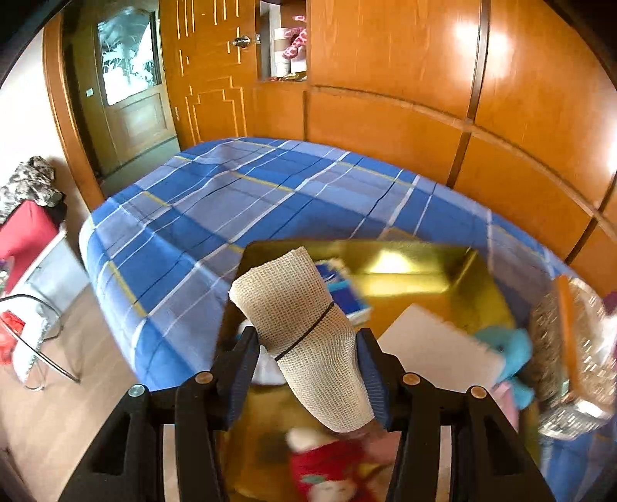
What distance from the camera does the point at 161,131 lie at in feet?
7.99

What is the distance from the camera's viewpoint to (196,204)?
0.39 m

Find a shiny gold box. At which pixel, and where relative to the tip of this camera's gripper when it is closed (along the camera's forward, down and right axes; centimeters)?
[420,267], offset (13.9, -3.8, 14.2)

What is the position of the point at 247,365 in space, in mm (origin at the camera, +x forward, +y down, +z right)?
(92, 40, -24)

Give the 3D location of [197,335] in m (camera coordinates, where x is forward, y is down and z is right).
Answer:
(0.225, 0.069, -0.114)

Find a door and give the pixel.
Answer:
[208, 70]

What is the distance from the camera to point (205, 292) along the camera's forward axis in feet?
0.86

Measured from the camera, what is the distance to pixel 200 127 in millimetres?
1262

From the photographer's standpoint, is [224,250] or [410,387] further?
[224,250]

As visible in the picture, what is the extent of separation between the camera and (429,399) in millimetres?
61

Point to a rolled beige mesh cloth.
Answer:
(297, 309)

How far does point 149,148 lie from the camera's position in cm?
241.1

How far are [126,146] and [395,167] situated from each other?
3305 millimetres

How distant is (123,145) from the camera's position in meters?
2.05

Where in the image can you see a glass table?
(31,332)

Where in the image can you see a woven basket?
(571, 348)

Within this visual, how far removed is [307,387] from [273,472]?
11.9 centimetres

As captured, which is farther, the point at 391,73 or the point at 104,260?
the point at 391,73

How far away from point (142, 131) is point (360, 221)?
3.41m

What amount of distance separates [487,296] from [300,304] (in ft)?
0.76

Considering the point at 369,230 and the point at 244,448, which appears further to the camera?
the point at 369,230

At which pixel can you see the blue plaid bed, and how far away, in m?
(216, 201), 0.389 m

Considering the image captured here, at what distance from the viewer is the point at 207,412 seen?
0.06 m
